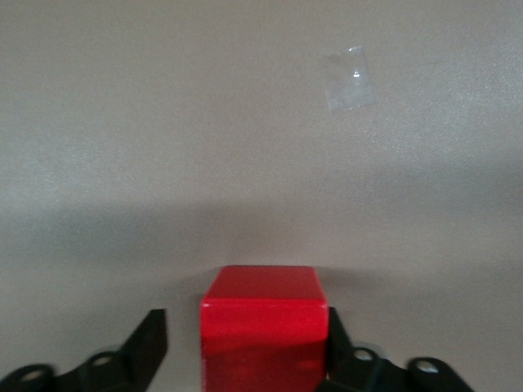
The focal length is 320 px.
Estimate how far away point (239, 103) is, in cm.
16.0
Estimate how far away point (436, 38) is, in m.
0.155
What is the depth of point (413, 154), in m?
0.159
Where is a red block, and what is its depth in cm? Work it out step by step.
Location: (264, 314)
Edges: (201, 329), (327, 329)
Span in pixels = 327 - 201 = 126 px
Actual span: about 4.9 cm
Depth = focal length * actual span / span in pixels = 320 * 4.9 / 126 = 12.4 cm
